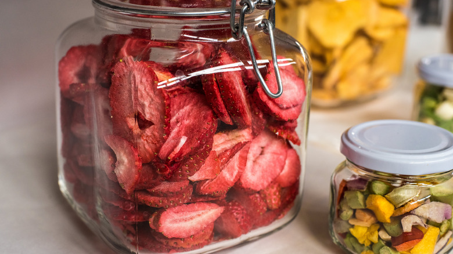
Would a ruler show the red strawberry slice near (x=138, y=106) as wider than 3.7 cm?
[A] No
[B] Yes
A
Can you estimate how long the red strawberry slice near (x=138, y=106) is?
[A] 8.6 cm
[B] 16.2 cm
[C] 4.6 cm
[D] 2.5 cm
C
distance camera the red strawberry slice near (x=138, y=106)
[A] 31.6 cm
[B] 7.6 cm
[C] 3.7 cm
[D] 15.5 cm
A
